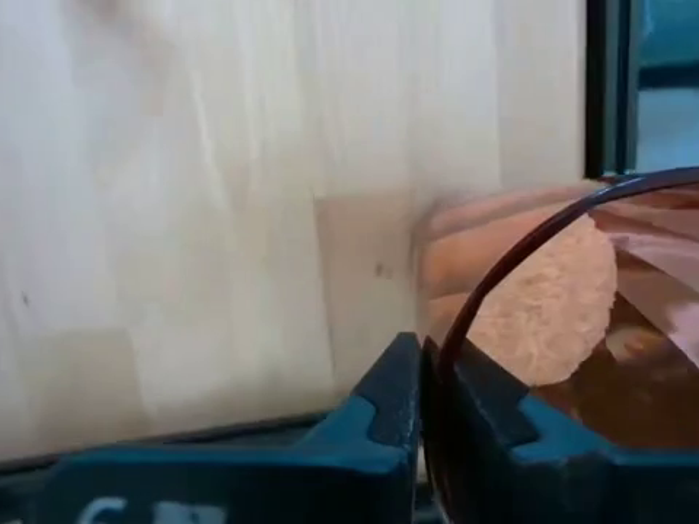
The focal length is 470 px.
Determine whether the point at (x=647, y=66) or the point at (x=395, y=380) is closer to the camera. Looking at the point at (x=647, y=66) and the point at (x=395, y=380), what sits nearer the lens is the point at (x=395, y=380).
What distance is the point at (x=374, y=173) from the camera at? Relative to the camera, the point at (x=374, y=173) sits at a depth of 8.9 inches.
The point at (x=484, y=363) and the point at (x=482, y=85): distance? The direct distance between the point at (x=484, y=363) and the point at (x=482, y=85) works out to 7.1 inches.
How far is the point at (x=15, y=271) from where the picture was taken? The z-distance from the camera to the point at (x=15, y=271) is 8.4 inches.
How do the point at (x=484, y=363) and the point at (x=506, y=28) compare, which is closer to the camera? Of the point at (x=484, y=363) and the point at (x=506, y=28), the one in front from the camera's view is the point at (x=484, y=363).
Now find how far the point at (x=647, y=66) is from the point at (x=374, y=173). The straight-line distance between the point at (x=374, y=173) and the point at (x=647, y=66) is 6.1 inches.
How far away does the point at (x=482, y=85) sit from the point where this was shot? Looking through the camera, the point at (x=482, y=85) is about 8.9 inches away.
What is the direct line distance between the point at (x=15, y=271) and the point at (x=395, y=380)? The actual distance between the point at (x=15, y=271) and the point at (x=395, y=380) is close to 8.1 inches.
